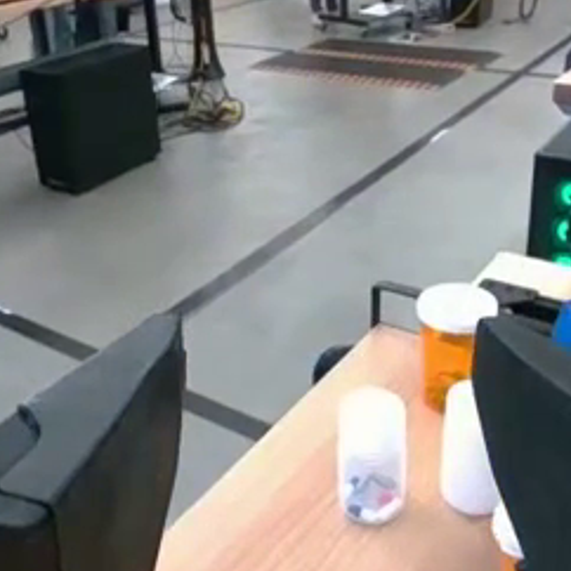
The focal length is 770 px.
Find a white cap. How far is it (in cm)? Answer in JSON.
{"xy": [454, 305], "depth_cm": 44.6}
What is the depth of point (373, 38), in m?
5.62
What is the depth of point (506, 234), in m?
2.84
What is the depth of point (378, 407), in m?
0.37
